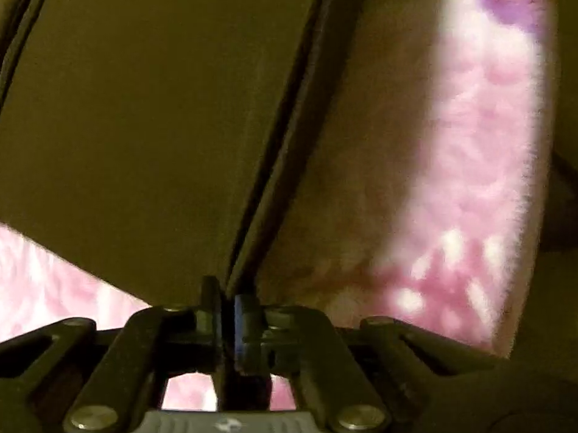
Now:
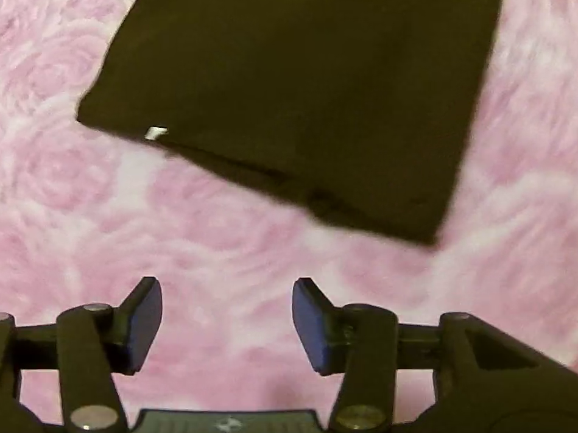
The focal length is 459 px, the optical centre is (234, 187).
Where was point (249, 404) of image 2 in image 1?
hidden
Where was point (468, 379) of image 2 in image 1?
on the gripper
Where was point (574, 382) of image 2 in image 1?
on the gripper
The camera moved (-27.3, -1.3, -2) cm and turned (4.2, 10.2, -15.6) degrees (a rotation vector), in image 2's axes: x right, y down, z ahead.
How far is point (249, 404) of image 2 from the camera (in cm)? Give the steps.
Match in image 1: hidden, so can't triangulate
Depth ≈ 27.2 cm
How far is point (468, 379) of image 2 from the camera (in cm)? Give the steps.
Match in image 1: it moves with the camera, so can't triangulate
Depth ≈ 6.8 cm
